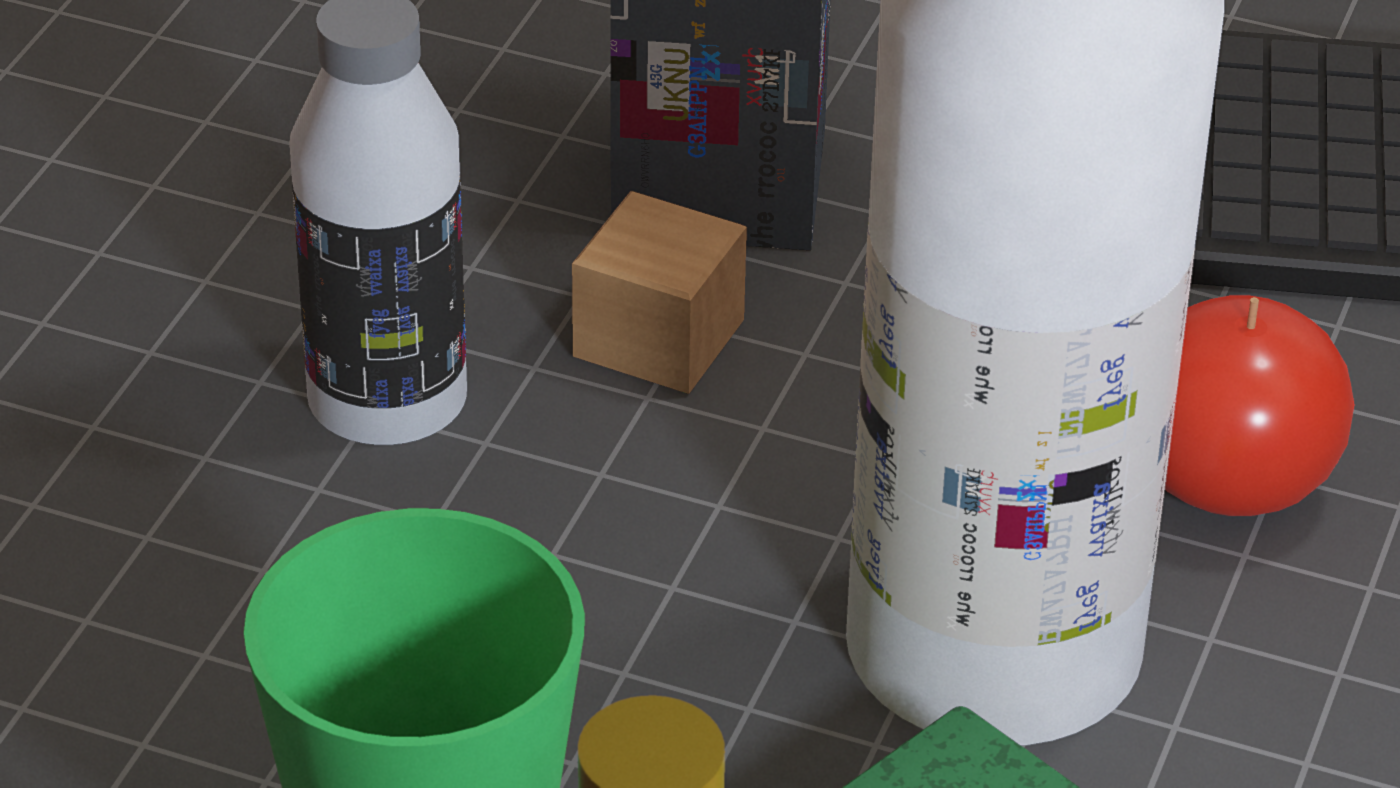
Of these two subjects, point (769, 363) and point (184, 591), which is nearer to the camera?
point (184, 591)

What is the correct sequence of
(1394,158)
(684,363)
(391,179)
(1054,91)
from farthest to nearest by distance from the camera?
(1394,158), (684,363), (391,179), (1054,91)

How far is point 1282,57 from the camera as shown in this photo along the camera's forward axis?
1333 mm

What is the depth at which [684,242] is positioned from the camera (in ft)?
3.975

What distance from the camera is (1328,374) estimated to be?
3.767ft

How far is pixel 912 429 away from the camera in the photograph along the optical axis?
3.419ft

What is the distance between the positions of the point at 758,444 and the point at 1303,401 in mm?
173

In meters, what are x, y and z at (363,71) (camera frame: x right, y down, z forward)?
(-0.098, -0.094, 1.118)

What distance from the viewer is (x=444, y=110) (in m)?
1.149

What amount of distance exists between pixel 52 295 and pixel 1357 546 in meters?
0.427

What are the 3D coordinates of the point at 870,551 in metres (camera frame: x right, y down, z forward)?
(0.048, 0.045, 1.089)

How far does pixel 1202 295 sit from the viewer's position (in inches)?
49.63

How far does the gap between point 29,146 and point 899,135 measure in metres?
0.428

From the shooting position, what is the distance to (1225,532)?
3.852 feet

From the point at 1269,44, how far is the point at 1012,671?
346 millimetres

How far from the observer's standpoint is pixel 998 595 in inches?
41.95

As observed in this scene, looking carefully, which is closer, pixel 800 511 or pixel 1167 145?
pixel 1167 145
